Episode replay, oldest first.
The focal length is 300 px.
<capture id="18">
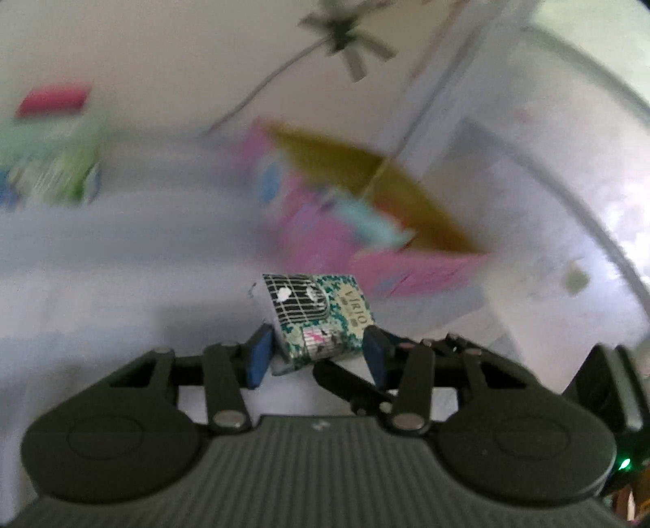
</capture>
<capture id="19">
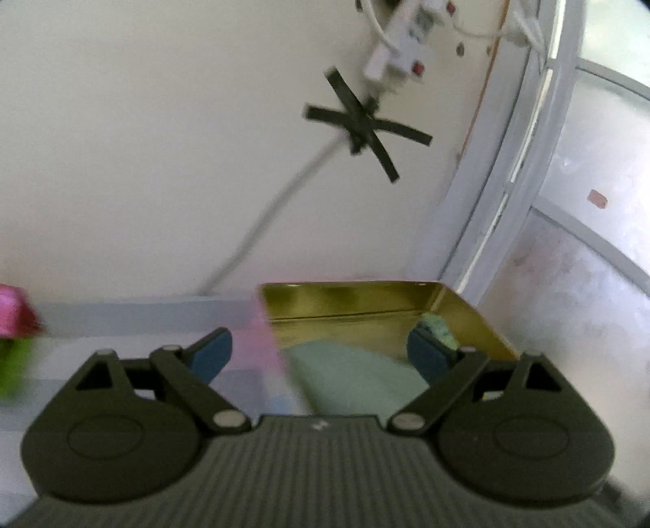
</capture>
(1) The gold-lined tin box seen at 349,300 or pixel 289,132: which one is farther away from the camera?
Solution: the gold-lined tin box seen at 349,300
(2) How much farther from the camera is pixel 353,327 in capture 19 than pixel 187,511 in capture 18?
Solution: 14.1 inches
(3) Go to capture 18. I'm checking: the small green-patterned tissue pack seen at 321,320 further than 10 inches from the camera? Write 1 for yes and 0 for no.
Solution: 0
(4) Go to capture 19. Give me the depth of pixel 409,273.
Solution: 24.3 inches
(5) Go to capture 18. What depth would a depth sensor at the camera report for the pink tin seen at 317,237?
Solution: 10.3 inches
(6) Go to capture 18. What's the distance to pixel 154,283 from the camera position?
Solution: 8.4 inches
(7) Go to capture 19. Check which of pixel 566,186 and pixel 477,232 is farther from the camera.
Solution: pixel 477,232
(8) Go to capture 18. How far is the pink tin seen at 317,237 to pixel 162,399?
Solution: 8.2 inches
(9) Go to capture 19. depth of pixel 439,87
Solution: 15.8 inches
